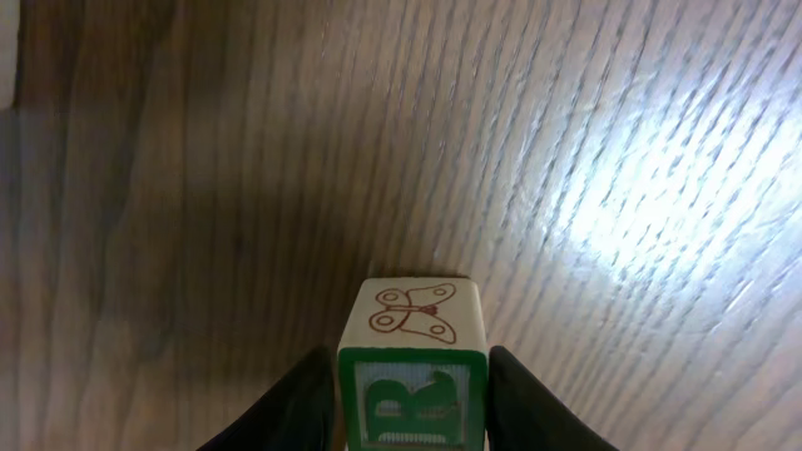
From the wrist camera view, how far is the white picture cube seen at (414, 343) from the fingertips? 1.8 centimetres.
